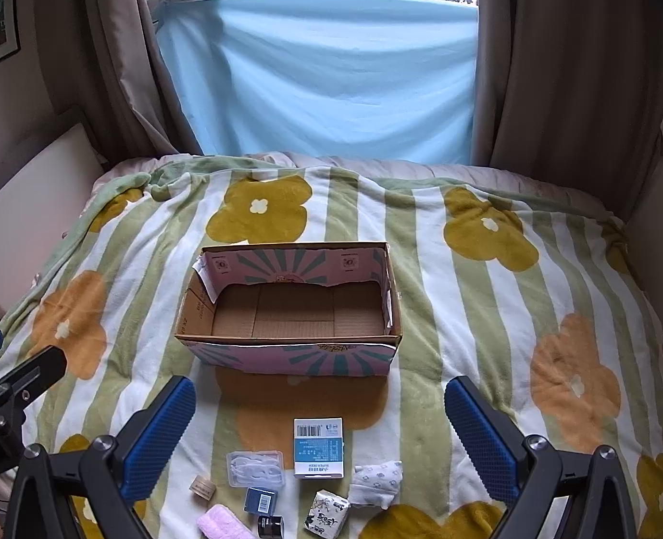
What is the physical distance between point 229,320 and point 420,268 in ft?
1.199

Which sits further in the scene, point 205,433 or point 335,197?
point 335,197

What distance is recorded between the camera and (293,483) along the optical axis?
1.021 ft

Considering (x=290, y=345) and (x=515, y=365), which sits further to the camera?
(x=515, y=365)

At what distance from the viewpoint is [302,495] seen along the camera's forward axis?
0.300m

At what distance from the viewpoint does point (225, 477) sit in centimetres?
31.3

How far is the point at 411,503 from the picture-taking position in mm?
281

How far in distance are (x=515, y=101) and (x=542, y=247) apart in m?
0.471

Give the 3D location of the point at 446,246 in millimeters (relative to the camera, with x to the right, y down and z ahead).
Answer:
(248, -53, 605)

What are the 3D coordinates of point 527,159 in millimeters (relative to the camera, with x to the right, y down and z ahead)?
(680, -396, 812)

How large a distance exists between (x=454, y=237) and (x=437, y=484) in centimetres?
49.7

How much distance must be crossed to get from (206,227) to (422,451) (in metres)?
0.593

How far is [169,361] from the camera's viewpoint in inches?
16.63

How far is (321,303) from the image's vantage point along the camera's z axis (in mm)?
502

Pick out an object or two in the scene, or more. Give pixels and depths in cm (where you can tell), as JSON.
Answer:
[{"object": "white patterned pouch", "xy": [375, 483]}, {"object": "small tan jar", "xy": [202, 487], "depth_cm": 28.4}, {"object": "striped blanket", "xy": [463, 314], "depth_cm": 47.9}, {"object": "printed tissue pack", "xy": [327, 515], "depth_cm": 26.6}, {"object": "light blue sheet", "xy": [318, 79]}, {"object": "black jar", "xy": [270, 527], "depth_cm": 25.5}]

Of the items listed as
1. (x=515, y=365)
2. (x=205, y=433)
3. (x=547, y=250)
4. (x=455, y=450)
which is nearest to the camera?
(x=455, y=450)

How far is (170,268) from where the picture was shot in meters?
0.525

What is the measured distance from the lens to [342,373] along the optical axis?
40.6cm
